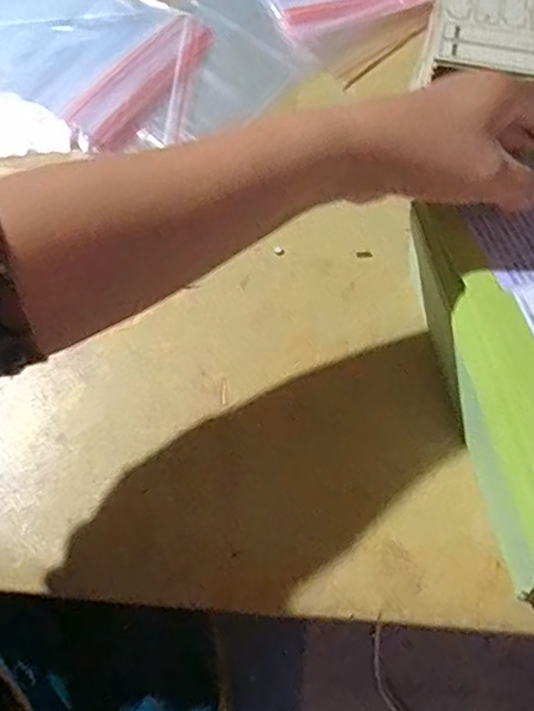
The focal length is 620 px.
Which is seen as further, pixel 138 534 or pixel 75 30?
pixel 75 30

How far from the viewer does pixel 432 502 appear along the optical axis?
0.372 metres

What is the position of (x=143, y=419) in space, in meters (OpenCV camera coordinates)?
(-0.078, 0.040, 0.407)

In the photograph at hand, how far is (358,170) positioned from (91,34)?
0.366m

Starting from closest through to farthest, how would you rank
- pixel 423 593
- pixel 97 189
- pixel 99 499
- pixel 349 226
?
pixel 97 189
pixel 423 593
pixel 99 499
pixel 349 226

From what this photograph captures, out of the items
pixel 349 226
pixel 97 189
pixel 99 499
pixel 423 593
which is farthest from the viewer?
pixel 349 226

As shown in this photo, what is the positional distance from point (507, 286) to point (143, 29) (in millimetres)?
406

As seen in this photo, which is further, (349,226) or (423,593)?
(349,226)

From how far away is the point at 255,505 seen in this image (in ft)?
1.254

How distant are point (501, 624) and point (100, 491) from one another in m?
0.240

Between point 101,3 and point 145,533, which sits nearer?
point 145,533

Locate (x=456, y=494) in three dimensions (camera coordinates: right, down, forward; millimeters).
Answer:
(113, 82, 372)

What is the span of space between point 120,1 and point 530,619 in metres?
0.582

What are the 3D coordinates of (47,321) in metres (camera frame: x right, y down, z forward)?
(-0.099, -0.016, 0.289)

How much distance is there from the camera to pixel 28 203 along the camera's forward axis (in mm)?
256

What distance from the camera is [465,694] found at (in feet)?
2.983

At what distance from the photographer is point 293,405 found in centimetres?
40.4

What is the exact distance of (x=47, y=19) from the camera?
54.4cm

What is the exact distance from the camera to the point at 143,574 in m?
0.372

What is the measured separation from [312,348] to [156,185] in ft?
0.583

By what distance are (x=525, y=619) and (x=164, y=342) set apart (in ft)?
0.887

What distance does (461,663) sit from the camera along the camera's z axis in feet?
3.062

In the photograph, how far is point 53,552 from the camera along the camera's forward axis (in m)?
0.381
